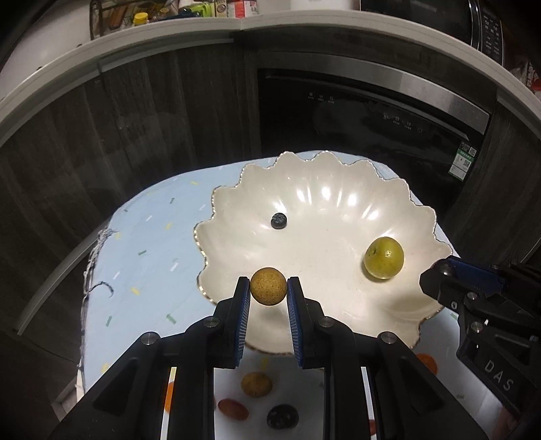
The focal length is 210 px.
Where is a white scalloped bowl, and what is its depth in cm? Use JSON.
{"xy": [337, 206], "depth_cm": 29.4}
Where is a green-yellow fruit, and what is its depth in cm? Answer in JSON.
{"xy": [384, 257], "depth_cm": 19.4}
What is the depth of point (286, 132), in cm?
56.2
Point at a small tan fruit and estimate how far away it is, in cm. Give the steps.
Pixel: (267, 283)
Endpoints: (268, 267), (268, 305)
Apparent size = 305 - 267 = 38 px
Physical size ≈ 2.2 cm
Distance from the camera = focal length × physical size / apparent size = 210 × 2.2 / 38 = 12.2 cm
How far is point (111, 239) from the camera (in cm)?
27.3
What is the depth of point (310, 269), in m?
0.237
